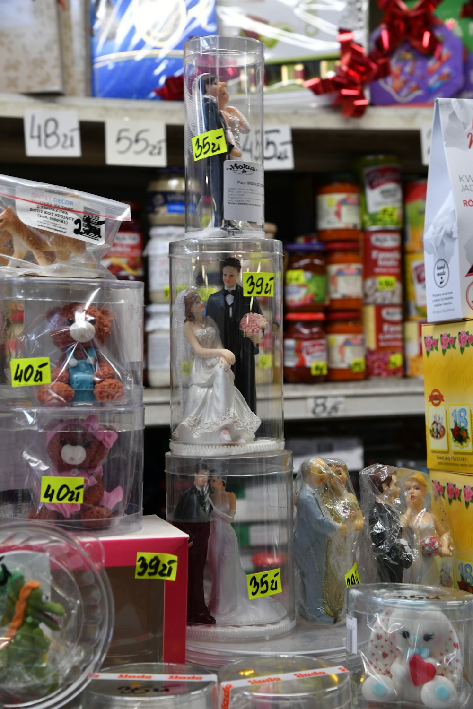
**Depth of the crocheted teddy bear located at (79, 462) from the viewer?**
Depth: 86.6 cm.

**Estimate how far from the lens the surface at (19, 570) is.**
The surface at (19, 570) sits about 76.9 cm away.

**Can you measure the bride figurine located at (208, 381) to the clear plastic cylinder container located at (227, 347)?**
Approximately 3.2 cm.

**Estimate depth: the surface at (31, 455).**
Close to 87.7 cm.

